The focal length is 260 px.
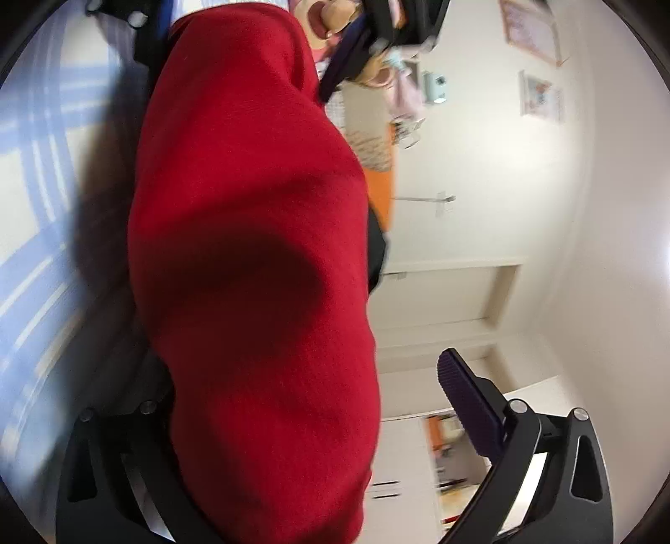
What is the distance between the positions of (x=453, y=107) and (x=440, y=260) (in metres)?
0.958

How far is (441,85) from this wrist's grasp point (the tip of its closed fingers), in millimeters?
1407

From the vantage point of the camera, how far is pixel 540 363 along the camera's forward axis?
1743mm

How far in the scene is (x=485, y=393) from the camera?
7.7 cm

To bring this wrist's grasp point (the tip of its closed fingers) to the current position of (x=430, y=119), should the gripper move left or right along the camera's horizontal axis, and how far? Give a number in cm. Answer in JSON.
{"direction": "right", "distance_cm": 49.7}

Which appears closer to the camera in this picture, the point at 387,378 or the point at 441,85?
the point at 441,85

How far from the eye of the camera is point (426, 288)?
5.933 feet

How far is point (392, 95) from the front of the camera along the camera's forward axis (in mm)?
903

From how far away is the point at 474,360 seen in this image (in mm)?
2073

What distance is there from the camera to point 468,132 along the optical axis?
3.784 feet

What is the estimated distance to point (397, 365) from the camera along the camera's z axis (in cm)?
199.3

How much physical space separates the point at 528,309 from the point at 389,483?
1.999 meters

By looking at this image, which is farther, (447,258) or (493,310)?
(493,310)

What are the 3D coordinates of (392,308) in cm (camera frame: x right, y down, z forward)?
(42.0, 21.0, 189.7)

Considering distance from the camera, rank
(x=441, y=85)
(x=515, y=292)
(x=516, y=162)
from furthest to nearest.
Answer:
(x=515, y=292) → (x=516, y=162) → (x=441, y=85)

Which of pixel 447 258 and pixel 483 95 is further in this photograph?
pixel 447 258

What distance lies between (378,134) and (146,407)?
0.927 metres

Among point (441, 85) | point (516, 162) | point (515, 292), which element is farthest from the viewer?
point (515, 292)

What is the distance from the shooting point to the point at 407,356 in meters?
1.933

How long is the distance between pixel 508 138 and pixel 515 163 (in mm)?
177

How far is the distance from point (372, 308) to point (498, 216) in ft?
3.656

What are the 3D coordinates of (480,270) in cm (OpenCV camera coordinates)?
(109.2, -7.0, 175.3)

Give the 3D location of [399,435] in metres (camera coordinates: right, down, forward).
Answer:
(0.293, 0.718, 1.018)

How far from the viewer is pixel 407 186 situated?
1309 millimetres

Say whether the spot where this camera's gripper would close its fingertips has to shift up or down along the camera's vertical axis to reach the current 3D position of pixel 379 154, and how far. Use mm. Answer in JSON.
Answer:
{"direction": "up", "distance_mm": 473}

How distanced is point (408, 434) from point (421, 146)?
143.3 cm

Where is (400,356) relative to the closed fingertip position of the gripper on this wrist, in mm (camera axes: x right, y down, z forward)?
(499, 562, 1798)
